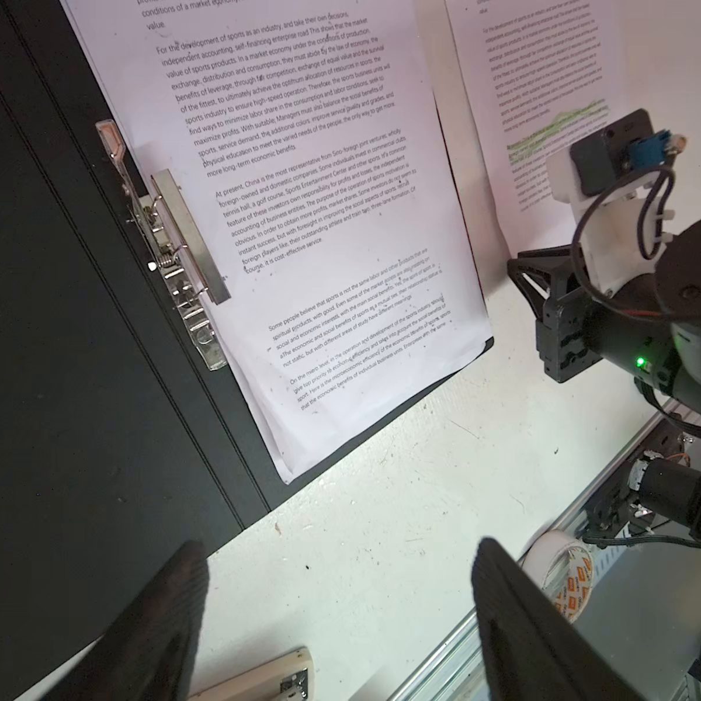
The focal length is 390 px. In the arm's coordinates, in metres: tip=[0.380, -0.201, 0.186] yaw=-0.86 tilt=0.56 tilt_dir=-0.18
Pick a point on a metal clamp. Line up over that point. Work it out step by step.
Metal clamp: pixel (161, 215)
Going straight down, the gripper lands at: (208, 399)
Offset right in the picture ~ -0.023 m
Offset up in the picture ~ 0.103 m
Picture right, in the arm's axes = (cos(yaw), sin(yaw)) = (cos(-0.86), sin(-0.86)) = (0.652, -0.758)
Picture up, in the arm's axes = (-sin(yaw), cos(yaw)) = (0.758, 0.652)
Move = offset right * picture right + offset up * picture up = -0.023 * (0.652, -0.758) + 0.103 * (0.758, 0.652) = (0.063, 0.085) m
Target = tip + move = (0.380, -0.201) + (0.063, 0.085) = (0.443, -0.116) m
Distance to move = sqrt(0.063**2 + 0.085**2) = 0.106 m
Lined up before moving (within 0.02 m)? 0.106 >= 0.02, so no
